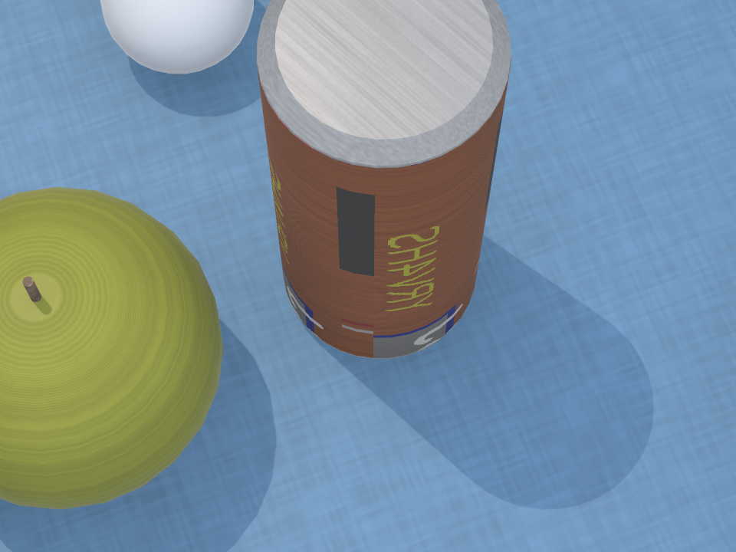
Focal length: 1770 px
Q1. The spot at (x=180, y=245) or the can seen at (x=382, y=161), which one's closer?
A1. The can seen at (x=382, y=161)

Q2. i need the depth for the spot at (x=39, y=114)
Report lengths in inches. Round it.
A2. 20 inches

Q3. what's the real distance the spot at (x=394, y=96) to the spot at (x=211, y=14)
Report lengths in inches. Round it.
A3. 5 inches

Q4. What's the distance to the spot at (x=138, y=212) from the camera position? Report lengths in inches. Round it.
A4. 17 inches

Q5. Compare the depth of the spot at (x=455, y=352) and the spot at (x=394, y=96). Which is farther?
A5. The spot at (x=455, y=352)

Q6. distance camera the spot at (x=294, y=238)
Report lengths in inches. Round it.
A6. 17 inches

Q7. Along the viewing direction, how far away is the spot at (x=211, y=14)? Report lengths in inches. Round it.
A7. 19 inches

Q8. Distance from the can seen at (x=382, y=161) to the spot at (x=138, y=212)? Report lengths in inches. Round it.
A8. 4 inches

